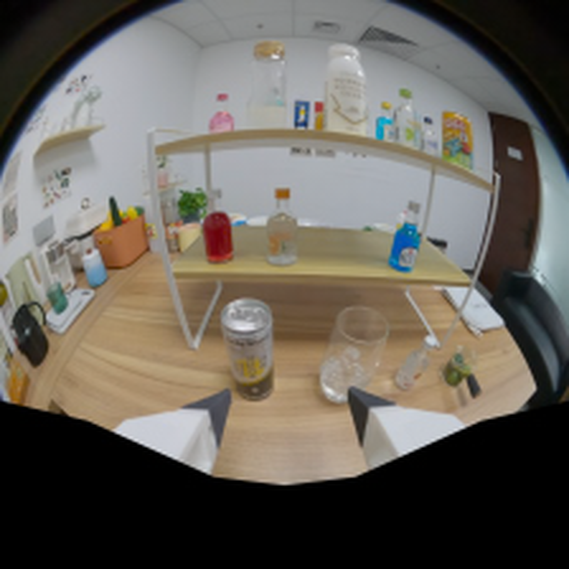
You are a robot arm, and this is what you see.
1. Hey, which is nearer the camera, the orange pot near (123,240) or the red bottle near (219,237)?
the red bottle
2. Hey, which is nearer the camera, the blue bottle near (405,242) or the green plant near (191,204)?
the blue bottle
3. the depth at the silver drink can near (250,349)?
22.1cm
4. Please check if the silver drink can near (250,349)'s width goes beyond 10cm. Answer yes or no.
no
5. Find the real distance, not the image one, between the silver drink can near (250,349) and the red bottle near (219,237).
14.5cm
